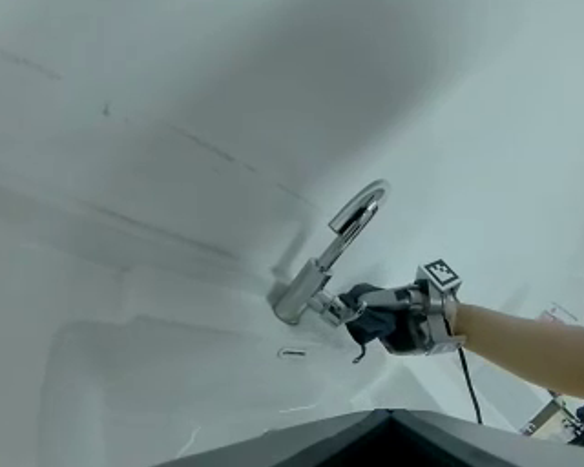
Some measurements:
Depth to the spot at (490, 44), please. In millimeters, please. 372 millimeters
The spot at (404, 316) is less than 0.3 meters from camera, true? no
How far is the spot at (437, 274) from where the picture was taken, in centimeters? 41.2 centimeters
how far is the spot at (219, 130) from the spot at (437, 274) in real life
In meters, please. 0.388 meters
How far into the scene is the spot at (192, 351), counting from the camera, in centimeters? 33.9 centimeters
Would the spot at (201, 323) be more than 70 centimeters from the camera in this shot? no
